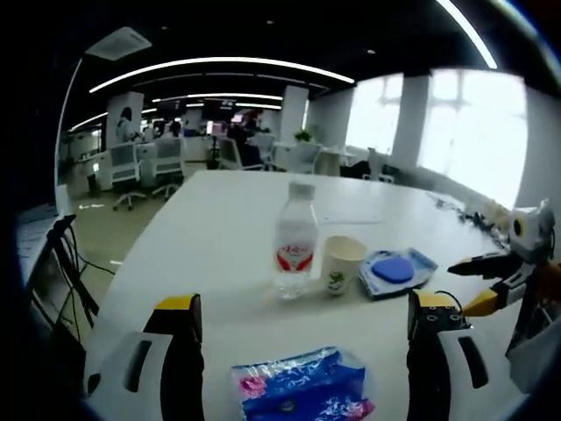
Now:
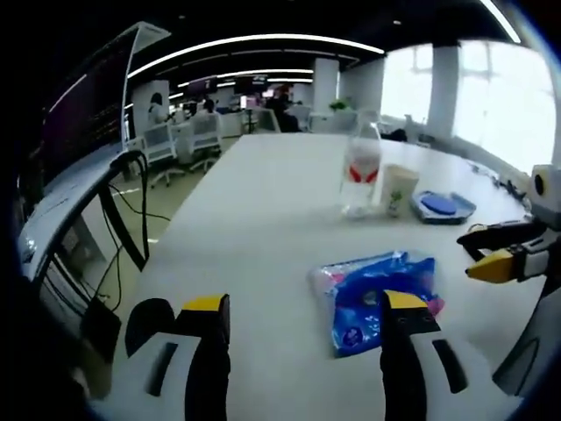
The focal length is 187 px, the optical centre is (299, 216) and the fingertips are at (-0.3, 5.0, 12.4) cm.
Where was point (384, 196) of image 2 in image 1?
[324, 273]
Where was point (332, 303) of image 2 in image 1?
[243, 416]
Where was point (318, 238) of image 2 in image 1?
[244, 328]
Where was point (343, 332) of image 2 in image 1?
out of view
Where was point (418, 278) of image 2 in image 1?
[345, 386]
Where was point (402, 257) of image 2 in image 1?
[333, 356]
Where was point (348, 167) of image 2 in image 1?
[276, 253]
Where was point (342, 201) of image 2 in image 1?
[275, 281]
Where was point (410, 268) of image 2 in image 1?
[337, 378]
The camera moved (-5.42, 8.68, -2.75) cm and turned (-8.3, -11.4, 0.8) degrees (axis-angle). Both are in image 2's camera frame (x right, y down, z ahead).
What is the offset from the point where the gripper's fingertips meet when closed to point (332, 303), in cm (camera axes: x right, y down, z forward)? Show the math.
Same point in image 1: (243, 416)
Lens distortion: too large to triangulate
Depth by eye ≈ 14.6 cm
Right of the camera ≈ 2.9 cm
Down from the camera ≈ 7.4 cm
From the fingertips = (right, down, depth) - fingertips = (2.9, 7.4, 14.6) - (-0.3, 5.0, 12.4) = (3.2, 2.4, 2.2) cm
Between the fingers? no
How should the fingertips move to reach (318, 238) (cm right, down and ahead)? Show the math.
Same point in image 1: (244, 328)
Lens distortion: too large to triangulate
Depth by eye ≈ 26.2 cm
Right of the camera = (x - centre x) * depth / focal length = (318 - 299) * 26.2 / 187 = 2.7 cm
Down from the camera = (y - centre y) * depth / focal length = (238 - 216) * 26.2 / 187 = 3.1 cm
From the fingertips = (right, down, depth) - fingertips = (2.7, 3.1, 26.2) - (-0.3, 5.0, 12.4) = (3.0, -1.9, 13.8) cm
Between the fingers? no
